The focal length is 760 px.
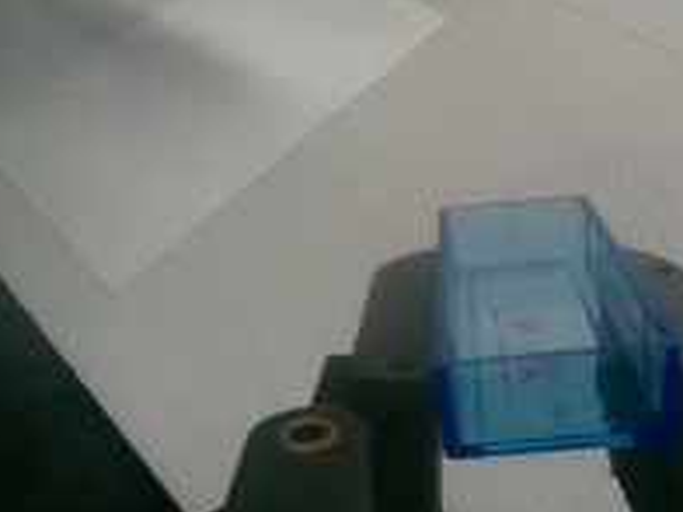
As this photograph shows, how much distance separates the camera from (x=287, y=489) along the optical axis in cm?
6.6

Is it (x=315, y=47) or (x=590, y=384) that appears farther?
(x=315, y=47)

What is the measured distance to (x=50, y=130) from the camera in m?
0.293

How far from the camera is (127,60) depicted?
1.001 ft

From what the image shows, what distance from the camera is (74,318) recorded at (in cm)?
24.0

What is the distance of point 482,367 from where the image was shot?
0.077m

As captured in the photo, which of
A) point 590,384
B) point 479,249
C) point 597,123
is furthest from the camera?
point 597,123

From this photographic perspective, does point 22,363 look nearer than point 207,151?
Yes

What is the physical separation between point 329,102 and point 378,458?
19.9 centimetres

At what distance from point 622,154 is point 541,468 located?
99 millimetres

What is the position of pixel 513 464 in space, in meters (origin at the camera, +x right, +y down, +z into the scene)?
(0.042, 0.050, 0.178)

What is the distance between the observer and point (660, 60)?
236 millimetres

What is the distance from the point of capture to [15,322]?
252mm

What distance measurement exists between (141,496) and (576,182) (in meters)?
0.149

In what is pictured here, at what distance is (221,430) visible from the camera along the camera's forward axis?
0.206 meters

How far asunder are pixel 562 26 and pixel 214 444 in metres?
0.177

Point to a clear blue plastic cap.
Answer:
(552,332)

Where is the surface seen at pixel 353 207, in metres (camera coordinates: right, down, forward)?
(0.005, -0.015, 0.235)
